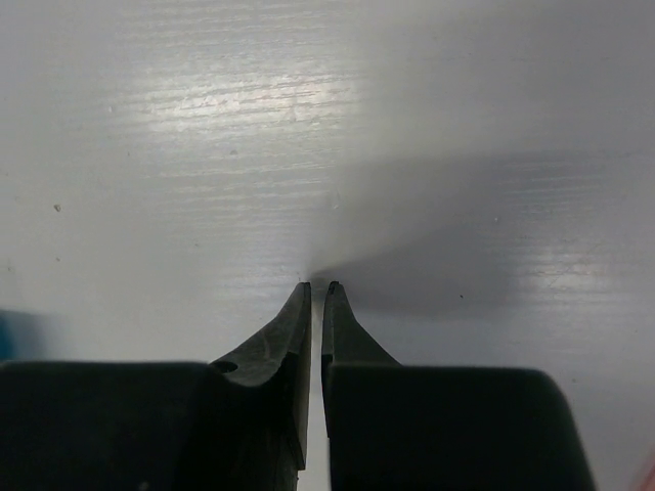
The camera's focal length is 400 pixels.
Question: distance from the spot at <533, 470> to the spot at <155, 69>? [mm] No need to be exact.
Answer: ~145mm

Question: Can you tell how far the spot at <202, 106> is from the camera? [mm] No need to be exact.
Answer: ~133mm

Question: Tell me the distance between the camera and the spot at <564, 262>. [mm] No need to be exact.
Answer: ~136mm

Question: Out of the spot at <373, 163> and the spot at <533, 470>, which is closer in?
Answer: the spot at <533, 470>

Question: From this vantage point, how far off is the spot at <155, 69>? [mm] No need to be exact.
Answer: ~130mm

Question: Distance of the spot at <453, 209> from the lens? [mm] No need to be exact.
Answer: ~135mm

Question: How far off is the spot at <373, 163> from the spot at <202, 106>? [mm] No need to be exact.
Answer: ~60mm

Question: Camera distance of the spot at <282, 229>? [mm] No need to be exact.
Answer: ~145mm

